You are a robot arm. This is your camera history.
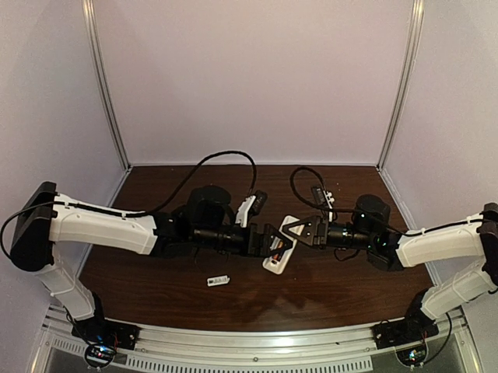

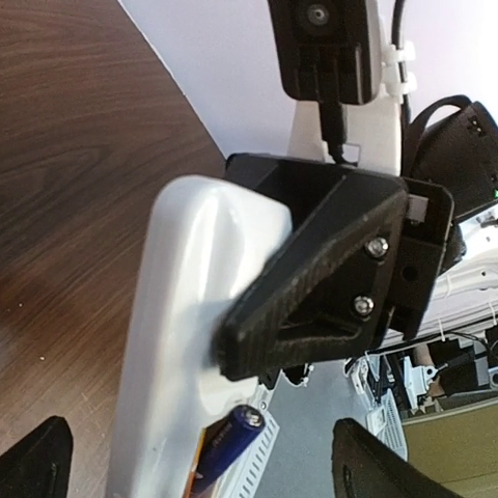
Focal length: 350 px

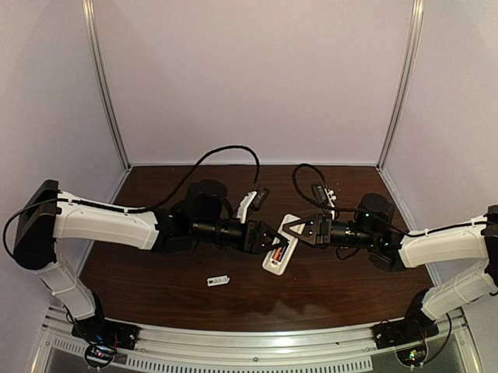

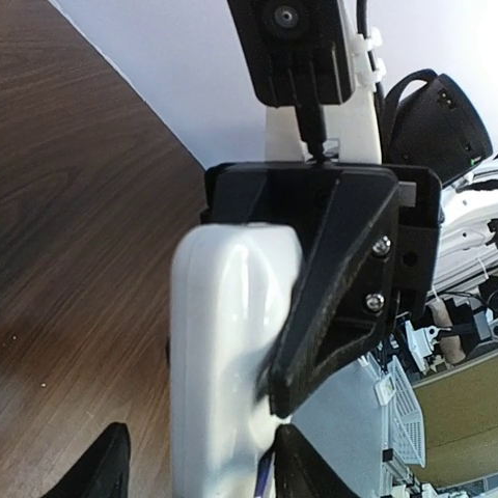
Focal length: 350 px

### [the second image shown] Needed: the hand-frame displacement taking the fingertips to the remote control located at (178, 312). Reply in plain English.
5 millimetres left, 49 millimetres up and 5 millimetres back, relative to the hand.

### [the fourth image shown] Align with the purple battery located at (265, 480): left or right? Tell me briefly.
The purple battery located at (265, 480)? right.

